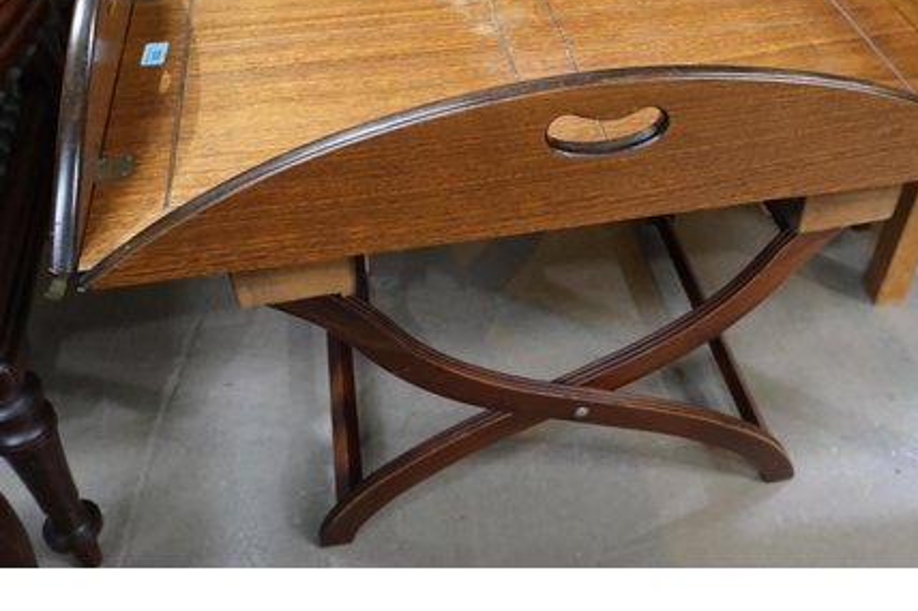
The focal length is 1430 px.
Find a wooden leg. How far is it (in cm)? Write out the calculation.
Location: (556, 393)
Opposite edges: (324, 522), (835, 230)
Size in the image = sqrt((835 - 324)^2 + (522 - 230)^2) = 589 px
Physical size ≈ 56.3 cm
Depth = focal length * physical size / size in the image = 1430 * 56.3 / 589 = 136.7 cm
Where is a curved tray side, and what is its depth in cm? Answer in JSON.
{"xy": [556, 185], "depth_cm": 110.6}
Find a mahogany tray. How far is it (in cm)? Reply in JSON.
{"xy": [515, 65], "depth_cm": 122.7}
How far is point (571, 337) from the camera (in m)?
1.67
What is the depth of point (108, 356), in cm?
162.6
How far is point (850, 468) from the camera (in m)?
1.53
